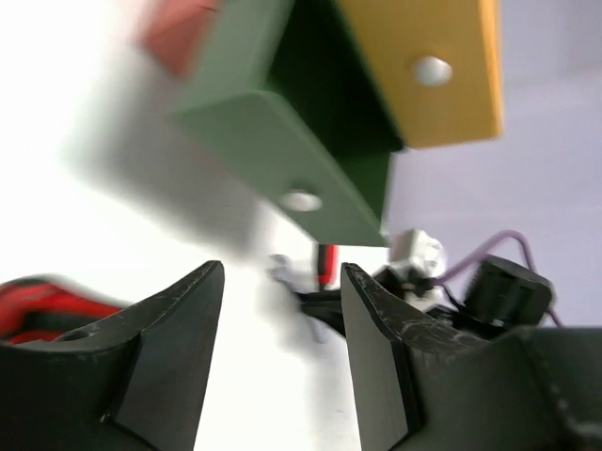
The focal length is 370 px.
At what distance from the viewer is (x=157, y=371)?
0.261ft

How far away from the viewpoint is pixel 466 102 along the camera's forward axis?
270 millimetres

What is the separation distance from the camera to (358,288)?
11.1cm

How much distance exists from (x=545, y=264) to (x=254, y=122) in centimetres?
67.2

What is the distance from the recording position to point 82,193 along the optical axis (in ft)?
0.74

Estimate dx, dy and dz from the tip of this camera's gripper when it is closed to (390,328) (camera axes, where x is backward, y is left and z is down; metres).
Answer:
(0.069, -0.027, 0.005)

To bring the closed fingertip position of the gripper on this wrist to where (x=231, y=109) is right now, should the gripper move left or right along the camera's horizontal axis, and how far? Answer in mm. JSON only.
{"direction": "left", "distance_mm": 26}

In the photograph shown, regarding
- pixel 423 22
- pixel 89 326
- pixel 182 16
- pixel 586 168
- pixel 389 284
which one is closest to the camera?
pixel 89 326

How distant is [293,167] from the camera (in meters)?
0.22

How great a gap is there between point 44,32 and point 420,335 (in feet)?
0.85

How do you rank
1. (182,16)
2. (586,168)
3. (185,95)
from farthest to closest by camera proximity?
(586,168)
(182,16)
(185,95)

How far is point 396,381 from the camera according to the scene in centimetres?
6.3

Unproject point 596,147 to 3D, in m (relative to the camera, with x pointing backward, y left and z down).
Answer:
(-0.630, -0.522, -0.140)

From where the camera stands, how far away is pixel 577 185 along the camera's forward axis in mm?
640

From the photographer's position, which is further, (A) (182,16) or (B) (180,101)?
(A) (182,16)

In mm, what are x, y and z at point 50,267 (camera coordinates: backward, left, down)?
(-208, 139, 22)

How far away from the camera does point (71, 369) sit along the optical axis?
0.05 m

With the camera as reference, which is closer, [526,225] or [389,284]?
[389,284]

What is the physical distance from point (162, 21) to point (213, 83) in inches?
4.79

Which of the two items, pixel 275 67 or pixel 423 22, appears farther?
pixel 275 67

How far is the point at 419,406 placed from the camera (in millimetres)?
57

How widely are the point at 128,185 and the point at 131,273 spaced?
0.06 m

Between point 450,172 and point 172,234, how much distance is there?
63.9cm

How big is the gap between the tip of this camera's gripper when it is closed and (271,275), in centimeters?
24.3

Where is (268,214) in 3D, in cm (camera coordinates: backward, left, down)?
(-39.2, 2.7, -1.5)

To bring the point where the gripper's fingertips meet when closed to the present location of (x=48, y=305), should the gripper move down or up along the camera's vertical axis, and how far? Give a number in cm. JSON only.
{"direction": "down", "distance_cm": 2.3}

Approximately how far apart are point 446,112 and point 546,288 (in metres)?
0.19
